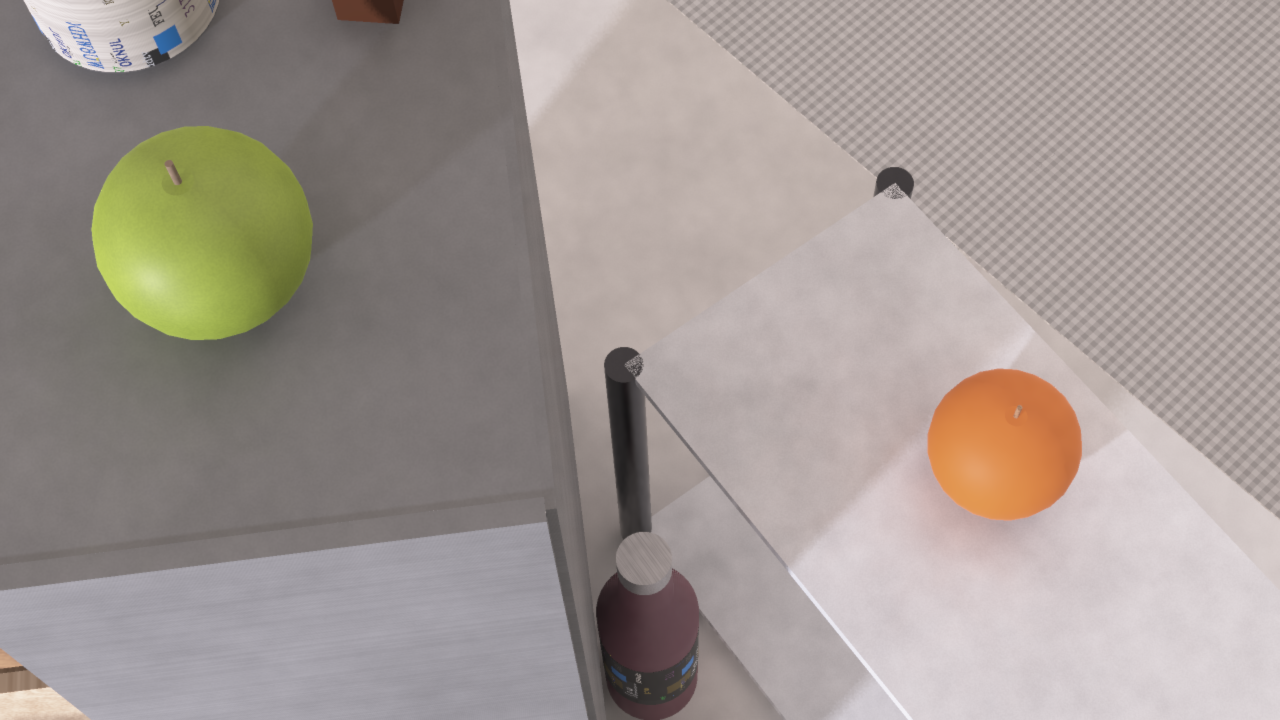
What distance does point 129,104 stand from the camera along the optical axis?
60.6cm

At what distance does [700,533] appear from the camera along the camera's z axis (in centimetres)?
116.0

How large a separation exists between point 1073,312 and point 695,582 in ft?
3.075

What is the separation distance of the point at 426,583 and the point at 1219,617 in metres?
0.469

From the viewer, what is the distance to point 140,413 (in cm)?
55.4

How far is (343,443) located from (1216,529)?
1.703 feet

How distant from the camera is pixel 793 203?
1.278 m

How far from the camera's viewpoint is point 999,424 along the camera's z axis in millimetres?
838

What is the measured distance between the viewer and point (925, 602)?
872mm

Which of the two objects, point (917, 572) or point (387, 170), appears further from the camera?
point (917, 572)

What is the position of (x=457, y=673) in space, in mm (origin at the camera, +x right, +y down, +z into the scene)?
(-71, 122, 670)

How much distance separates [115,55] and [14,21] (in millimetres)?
54

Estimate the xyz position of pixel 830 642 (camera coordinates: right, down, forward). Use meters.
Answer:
(0.124, 0.184, 1.125)

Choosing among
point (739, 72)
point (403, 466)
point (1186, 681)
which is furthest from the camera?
point (739, 72)

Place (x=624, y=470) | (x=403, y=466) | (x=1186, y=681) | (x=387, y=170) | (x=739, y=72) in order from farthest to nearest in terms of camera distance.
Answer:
(x=739, y=72) > (x=624, y=470) > (x=1186, y=681) > (x=387, y=170) > (x=403, y=466)

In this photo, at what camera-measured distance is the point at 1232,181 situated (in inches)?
79.17

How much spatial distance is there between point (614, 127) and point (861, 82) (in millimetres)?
839

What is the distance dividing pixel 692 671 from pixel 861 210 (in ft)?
1.004

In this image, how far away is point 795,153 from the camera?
1297 mm

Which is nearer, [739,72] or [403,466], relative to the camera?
[403,466]

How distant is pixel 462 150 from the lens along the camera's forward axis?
0.595 meters

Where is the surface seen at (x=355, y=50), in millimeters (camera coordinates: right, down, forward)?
(-101, -110, 614)

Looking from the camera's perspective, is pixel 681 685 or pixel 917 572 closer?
pixel 917 572
